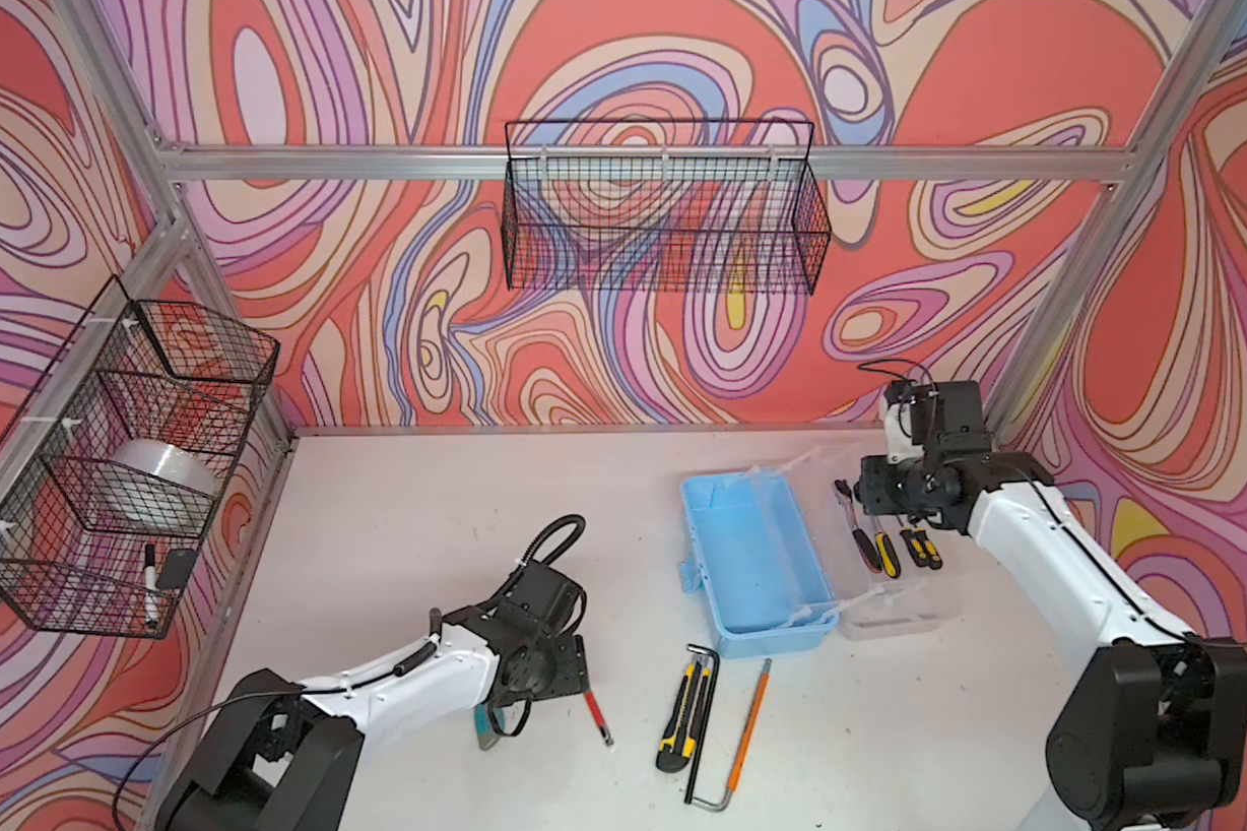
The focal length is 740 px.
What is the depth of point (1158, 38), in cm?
84.1
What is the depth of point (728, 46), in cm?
86.0
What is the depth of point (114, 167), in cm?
86.2
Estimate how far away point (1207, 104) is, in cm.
84.7
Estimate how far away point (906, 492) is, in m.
0.768
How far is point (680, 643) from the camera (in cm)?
98.6
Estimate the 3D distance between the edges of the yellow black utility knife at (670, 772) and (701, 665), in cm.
13.9
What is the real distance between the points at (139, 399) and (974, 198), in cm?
104.4
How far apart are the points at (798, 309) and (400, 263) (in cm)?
58.6
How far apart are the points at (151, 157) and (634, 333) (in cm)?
65.7
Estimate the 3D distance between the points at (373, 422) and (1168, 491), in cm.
113.5
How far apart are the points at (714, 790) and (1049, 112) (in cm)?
91.6
